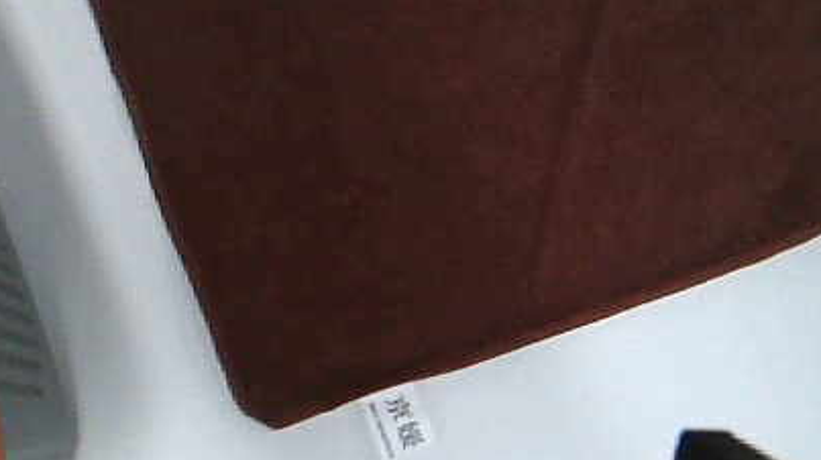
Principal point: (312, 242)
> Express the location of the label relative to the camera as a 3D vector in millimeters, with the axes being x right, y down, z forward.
(36, 77, 439)
